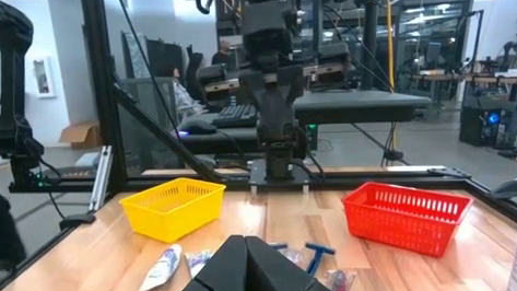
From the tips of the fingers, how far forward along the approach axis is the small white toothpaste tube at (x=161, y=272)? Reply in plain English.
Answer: Ignoring sideways offset, the small white toothpaste tube at (x=161, y=272) is ahead of the fingertips along the gripper's axis by 0.277 m.
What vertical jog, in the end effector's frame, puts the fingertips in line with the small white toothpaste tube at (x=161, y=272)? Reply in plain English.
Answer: For the arm to point straight at the small white toothpaste tube at (x=161, y=272), its up/down shift in the tool frame is 0.195 m down.
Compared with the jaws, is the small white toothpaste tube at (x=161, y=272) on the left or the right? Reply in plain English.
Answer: Horizontally, the small white toothpaste tube at (x=161, y=272) is offset from the gripper to the left.
